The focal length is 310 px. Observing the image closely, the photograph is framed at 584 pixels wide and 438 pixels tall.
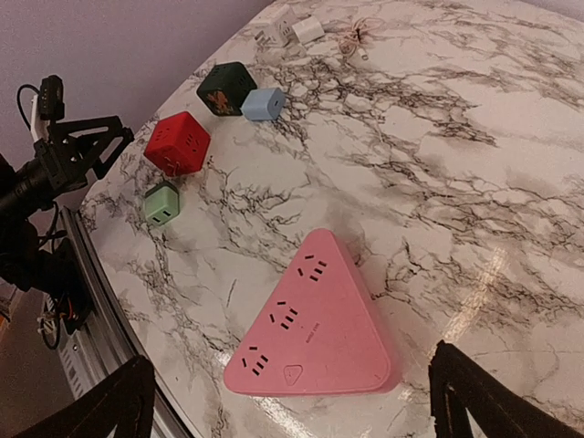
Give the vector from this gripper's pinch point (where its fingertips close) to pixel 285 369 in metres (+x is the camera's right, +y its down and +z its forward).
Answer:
(-0.001, 0.055, 0.109)

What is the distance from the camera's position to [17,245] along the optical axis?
316 mm

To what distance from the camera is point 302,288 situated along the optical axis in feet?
0.762

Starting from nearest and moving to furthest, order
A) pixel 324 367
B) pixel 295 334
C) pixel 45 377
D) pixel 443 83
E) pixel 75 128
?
1. pixel 324 367
2. pixel 295 334
3. pixel 75 128
4. pixel 443 83
5. pixel 45 377

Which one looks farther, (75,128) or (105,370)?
(105,370)

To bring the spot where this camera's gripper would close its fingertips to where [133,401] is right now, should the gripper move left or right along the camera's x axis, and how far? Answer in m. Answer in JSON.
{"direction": "left", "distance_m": 0.047}

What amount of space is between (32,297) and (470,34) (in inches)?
34.22

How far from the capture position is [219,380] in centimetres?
25.7

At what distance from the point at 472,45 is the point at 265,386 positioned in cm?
44.0

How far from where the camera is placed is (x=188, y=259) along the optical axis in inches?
13.38

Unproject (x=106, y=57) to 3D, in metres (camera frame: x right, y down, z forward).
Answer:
(-0.353, -0.314, 0.502)

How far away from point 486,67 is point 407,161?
172 mm

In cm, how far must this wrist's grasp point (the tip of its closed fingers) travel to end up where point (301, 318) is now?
12.7

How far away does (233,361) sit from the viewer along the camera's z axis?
229mm

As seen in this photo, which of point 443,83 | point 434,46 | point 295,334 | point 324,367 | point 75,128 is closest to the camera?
point 324,367

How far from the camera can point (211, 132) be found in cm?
43.4

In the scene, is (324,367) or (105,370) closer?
(324,367)

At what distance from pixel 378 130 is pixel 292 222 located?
0.132m

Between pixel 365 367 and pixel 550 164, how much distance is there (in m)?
0.243

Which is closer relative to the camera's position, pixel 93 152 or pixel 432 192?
pixel 432 192

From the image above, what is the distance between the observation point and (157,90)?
0.615 meters

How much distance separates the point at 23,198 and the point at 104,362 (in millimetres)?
224

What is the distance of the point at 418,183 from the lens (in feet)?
0.876

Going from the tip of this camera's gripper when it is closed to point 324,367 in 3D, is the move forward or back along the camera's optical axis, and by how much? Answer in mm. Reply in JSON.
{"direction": "forward", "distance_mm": 95}

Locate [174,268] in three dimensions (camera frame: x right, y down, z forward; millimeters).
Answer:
(-125, 60, 342)

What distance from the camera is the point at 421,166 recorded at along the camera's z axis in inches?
10.78

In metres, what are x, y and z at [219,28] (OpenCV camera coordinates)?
(-0.152, -0.439, 0.639)
